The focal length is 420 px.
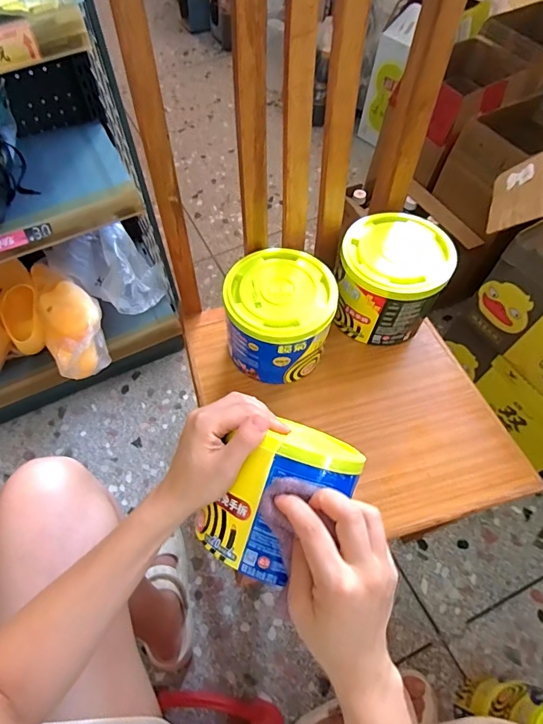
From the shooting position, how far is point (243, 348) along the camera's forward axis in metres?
0.52

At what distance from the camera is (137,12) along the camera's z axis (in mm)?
325

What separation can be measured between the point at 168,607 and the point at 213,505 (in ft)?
1.46

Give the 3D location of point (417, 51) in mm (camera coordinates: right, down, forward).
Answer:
(147, -318, 450)

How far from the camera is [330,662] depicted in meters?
0.29

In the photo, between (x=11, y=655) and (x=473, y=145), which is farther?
(x=473, y=145)

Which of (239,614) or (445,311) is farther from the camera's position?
(445,311)

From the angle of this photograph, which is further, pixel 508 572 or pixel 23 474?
pixel 508 572

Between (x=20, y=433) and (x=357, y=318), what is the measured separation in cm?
81.9

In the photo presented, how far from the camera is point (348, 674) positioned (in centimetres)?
29.8

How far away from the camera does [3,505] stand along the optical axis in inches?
17.14

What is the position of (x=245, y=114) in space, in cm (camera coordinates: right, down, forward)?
(-2.8, -24.7, 42.1)

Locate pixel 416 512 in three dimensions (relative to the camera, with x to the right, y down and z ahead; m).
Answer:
(0.159, 0.169, 0.496)

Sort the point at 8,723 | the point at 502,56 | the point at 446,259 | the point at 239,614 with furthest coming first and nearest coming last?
the point at 502,56, the point at 239,614, the point at 446,259, the point at 8,723

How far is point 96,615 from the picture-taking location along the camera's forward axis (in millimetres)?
347

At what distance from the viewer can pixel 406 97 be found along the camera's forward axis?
1.602 feet

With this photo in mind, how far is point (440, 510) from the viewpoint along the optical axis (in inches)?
19.69

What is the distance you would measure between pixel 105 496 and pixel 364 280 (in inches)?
16.87

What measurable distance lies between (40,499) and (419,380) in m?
0.49

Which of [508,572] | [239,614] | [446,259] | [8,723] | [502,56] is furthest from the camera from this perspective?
[502,56]

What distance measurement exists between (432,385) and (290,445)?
11.15 inches

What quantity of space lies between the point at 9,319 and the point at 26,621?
0.73 m

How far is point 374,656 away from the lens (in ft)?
1.03
